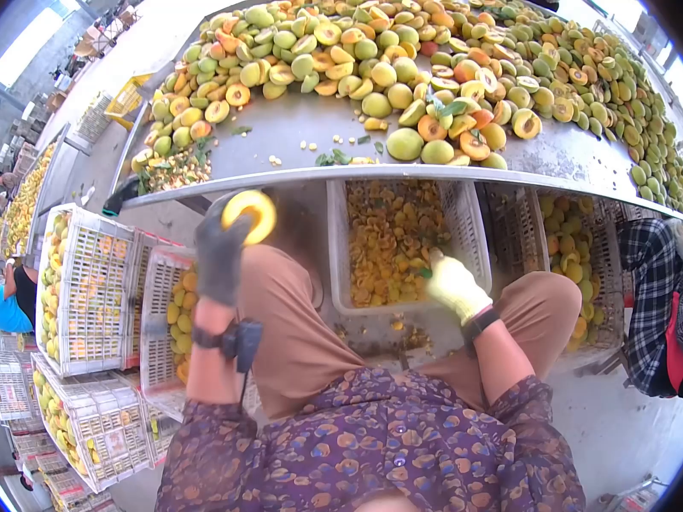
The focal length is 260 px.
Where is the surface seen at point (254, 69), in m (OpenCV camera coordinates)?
(-0.213, -0.472, 0.515)

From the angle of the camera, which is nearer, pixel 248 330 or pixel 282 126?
pixel 248 330

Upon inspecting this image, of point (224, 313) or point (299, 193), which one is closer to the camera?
point (224, 313)

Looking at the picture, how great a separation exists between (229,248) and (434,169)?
13.53 inches

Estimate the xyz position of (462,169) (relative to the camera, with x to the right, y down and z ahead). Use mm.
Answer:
(211, -151, 408)

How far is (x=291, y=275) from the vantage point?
1.401ft

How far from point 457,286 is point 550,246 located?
482 millimetres

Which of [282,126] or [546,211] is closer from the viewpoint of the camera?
[282,126]

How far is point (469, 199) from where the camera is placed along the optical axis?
0.57 meters

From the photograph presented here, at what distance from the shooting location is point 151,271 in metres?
0.67

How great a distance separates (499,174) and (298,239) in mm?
581

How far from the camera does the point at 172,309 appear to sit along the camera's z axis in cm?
73.2

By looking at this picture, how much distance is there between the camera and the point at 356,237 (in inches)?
31.95

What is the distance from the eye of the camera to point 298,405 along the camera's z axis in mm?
379

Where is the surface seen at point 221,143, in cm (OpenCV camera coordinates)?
(-29.3, -28.2, 56.2)

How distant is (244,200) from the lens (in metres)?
0.32

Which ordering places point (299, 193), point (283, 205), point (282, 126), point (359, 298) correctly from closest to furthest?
point (282, 126), point (359, 298), point (283, 205), point (299, 193)

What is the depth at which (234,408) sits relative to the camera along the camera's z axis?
1.047 feet

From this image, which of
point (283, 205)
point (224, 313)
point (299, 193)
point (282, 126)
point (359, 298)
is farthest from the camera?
point (299, 193)

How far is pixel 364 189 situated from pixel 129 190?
75.3 cm

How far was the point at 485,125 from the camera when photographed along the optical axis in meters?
0.43

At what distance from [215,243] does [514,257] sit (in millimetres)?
808

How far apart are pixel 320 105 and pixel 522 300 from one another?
596mm
